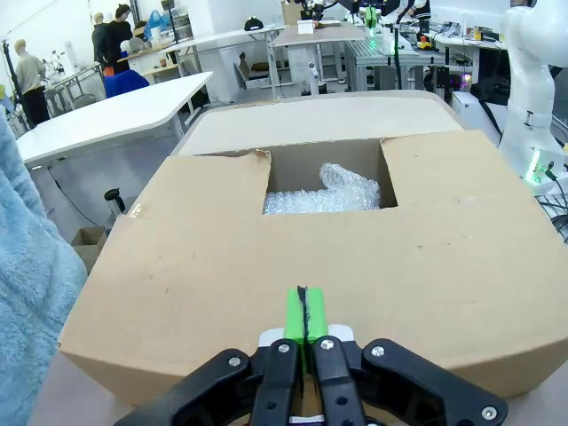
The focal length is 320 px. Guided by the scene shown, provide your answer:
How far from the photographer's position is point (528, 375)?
138 mm

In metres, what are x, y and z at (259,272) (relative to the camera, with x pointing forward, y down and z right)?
(0.182, 0.031, -0.013)

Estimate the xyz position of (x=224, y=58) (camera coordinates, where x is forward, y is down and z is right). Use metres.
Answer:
(3.379, -1.844, -0.682)

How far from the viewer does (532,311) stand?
129 mm

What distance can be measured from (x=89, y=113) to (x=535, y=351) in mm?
1516

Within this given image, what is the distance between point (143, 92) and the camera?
4.025ft

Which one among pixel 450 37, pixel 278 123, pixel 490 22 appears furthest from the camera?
pixel 450 37

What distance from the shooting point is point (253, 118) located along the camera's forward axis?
403mm

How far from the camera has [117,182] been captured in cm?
250.2

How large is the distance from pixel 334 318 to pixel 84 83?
17.029ft

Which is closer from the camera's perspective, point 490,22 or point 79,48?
point 490,22

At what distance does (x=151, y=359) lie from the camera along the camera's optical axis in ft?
0.476

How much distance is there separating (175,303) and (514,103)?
0.737 metres

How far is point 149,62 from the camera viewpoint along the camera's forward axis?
11.844 ft

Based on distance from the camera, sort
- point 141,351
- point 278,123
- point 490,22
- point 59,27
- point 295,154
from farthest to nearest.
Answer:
point 59,27
point 490,22
point 278,123
point 295,154
point 141,351

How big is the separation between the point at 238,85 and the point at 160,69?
104.8 cm

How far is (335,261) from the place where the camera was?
181mm

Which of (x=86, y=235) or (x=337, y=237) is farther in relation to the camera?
(x=86, y=235)

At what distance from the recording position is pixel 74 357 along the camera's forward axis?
5.96 inches

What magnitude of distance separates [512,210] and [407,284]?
0.106 m

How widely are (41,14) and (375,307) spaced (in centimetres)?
567.2

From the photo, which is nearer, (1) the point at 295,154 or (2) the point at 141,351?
(2) the point at 141,351

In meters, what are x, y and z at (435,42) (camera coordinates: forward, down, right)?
(1.940, -1.291, 1.122)
